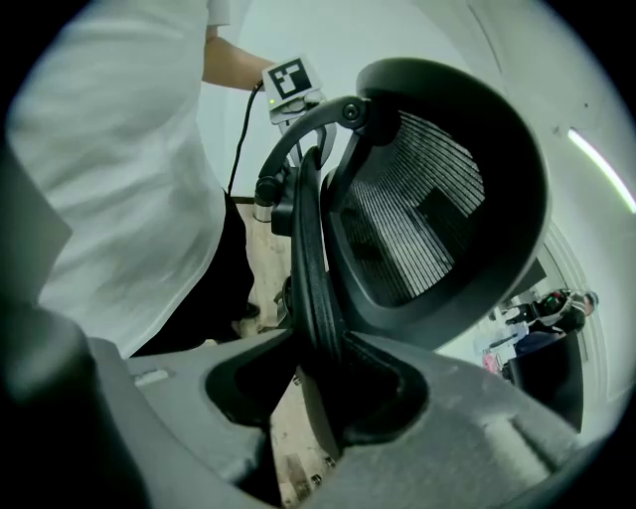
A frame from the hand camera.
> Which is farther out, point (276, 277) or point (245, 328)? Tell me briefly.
Point (276, 277), by depth.
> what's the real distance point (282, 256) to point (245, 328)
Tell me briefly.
Just about 0.76 meters.
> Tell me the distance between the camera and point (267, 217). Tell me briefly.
Approximately 1.69 meters.
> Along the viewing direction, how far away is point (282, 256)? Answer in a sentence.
The depth is 1.51 meters.
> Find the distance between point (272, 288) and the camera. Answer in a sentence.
It's roughly 1.27 meters from the lens.
